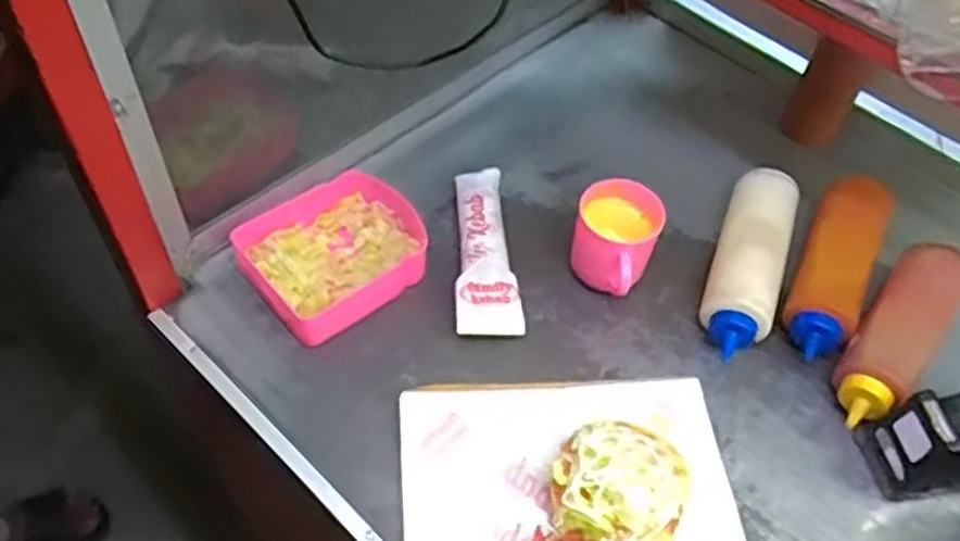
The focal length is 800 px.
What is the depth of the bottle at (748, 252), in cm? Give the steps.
Opposite edges: (769, 168), (725, 361)
True span: about 18.2 cm
Apparent span = sqrt((769 - 725)^2 + (361 - 168)^2) = 198 px
Distance = focal length * true span / apparent span = 800 * 18.2 / 198 = 73.5 cm
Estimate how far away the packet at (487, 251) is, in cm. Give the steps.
Opposite edges: (491, 167), (491, 336)
True span: about 15.7 cm
Apparent span = 336 - 167 = 169 px
Distance = focal length * true span / apparent span = 800 * 15.7 / 169 = 74.3 cm
